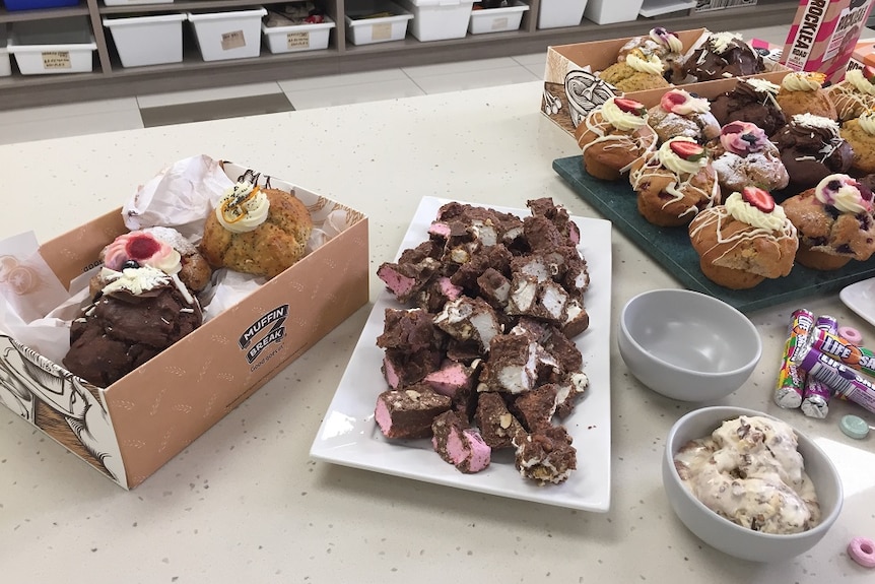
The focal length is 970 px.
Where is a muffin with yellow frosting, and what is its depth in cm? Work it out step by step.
Position in the image: (256, 231)
Opposite edges: (201, 240), (312, 222)
Apparent size = sqrt((312 - 201)^2 + (240 - 222)^2) = 112 px
Physical size ≈ 8.9 cm
Distance = focal length * physical size / apparent size = 970 * 8.9 / 112 = 77.1 cm
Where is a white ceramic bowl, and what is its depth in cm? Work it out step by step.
Position in the image: (731, 530)
Opposite edges: (664, 455), (826, 530)
Apparent size = sqrt((826 - 664)^2 + (530 - 455)^2) = 179 px
Physical size ≈ 11.4 cm
Distance = focal length * physical size / apparent size = 970 * 11.4 / 179 = 61.8 cm
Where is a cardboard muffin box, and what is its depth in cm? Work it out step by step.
Position in the image: (592, 91)
Opposite edges: (545, 83), (789, 69)
Apparent size = sqrt((789 - 545)^2 + (83 - 69)^2) = 244 px
Physical size ≈ 28.1 cm
Distance = focal length * physical size / apparent size = 970 * 28.1 / 244 = 111.7 cm
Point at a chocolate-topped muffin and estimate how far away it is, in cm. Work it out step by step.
Position in the image: (130, 325)
Opposite edges: (68, 369), (182, 288)
Apparent size = sqrt((182 - 68)^2 + (369 - 288)^2) = 140 px
Physical size ≈ 9.6 cm
Distance = focal length * physical size / apparent size = 970 * 9.6 / 140 = 66.5 cm
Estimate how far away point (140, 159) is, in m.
1.020
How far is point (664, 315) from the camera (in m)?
0.790
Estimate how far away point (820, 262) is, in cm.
86.6
